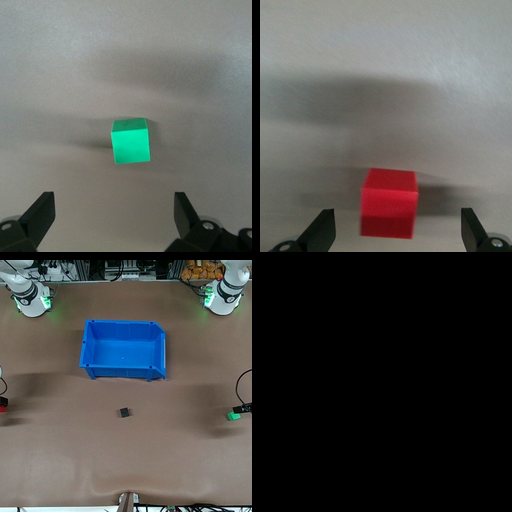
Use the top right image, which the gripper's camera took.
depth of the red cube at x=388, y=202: 13 cm
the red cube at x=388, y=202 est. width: 3 cm
